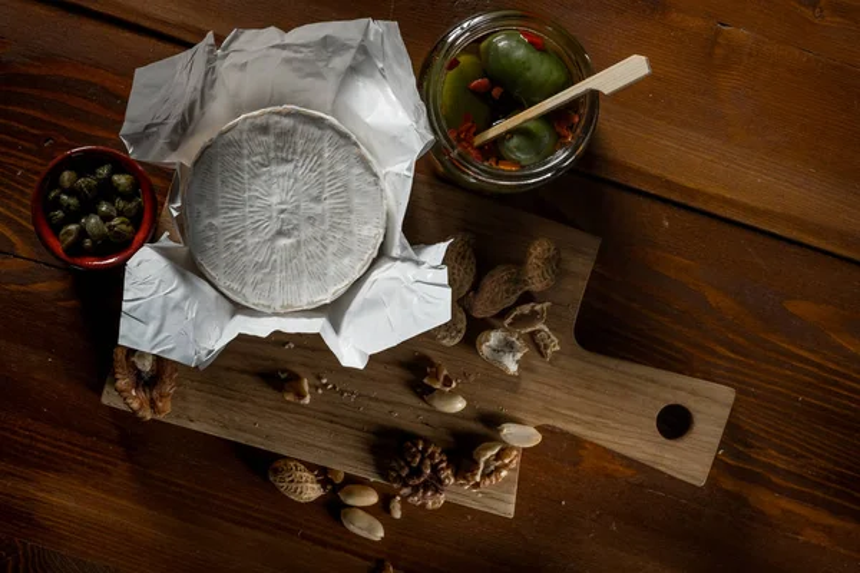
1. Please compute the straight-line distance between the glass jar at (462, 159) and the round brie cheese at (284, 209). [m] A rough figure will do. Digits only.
0.10
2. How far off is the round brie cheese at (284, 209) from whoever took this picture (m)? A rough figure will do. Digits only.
0.63
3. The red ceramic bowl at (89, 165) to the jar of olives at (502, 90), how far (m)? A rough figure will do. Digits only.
0.23
